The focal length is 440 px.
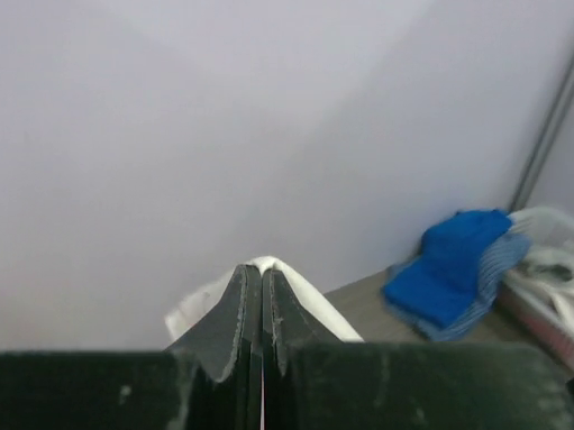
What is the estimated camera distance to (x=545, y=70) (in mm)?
851

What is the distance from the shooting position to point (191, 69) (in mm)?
540

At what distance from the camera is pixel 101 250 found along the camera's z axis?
621 mm

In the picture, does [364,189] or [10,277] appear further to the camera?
[364,189]

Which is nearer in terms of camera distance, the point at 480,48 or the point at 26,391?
the point at 26,391

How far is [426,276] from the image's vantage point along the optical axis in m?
0.917

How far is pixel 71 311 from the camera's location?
65.5 cm

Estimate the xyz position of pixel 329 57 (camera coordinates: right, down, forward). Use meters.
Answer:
(0.059, -0.221, 0.622)

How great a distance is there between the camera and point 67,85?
0.484 m

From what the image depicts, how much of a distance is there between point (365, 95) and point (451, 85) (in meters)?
0.178

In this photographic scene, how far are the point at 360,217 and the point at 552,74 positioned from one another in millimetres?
467

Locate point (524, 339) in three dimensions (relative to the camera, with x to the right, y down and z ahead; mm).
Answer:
(454, 239, 855)

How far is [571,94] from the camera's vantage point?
0.881m

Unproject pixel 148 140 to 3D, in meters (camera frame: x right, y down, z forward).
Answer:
(-0.179, -0.096, 0.565)

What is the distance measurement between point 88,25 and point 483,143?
746mm

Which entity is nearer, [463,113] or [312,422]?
[312,422]

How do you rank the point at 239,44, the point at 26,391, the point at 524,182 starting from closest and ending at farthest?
1. the point at 26,391
2. the point at 239,44
3. the point at 524,182

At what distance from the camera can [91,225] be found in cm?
59.1

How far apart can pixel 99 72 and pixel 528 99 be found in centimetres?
79.0

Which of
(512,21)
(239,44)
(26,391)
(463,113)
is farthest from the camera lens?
(463,113)

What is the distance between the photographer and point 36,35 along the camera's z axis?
0.444 meters

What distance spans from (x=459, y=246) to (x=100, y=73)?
70.8 centimetres

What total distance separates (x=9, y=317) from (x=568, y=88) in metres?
1.054
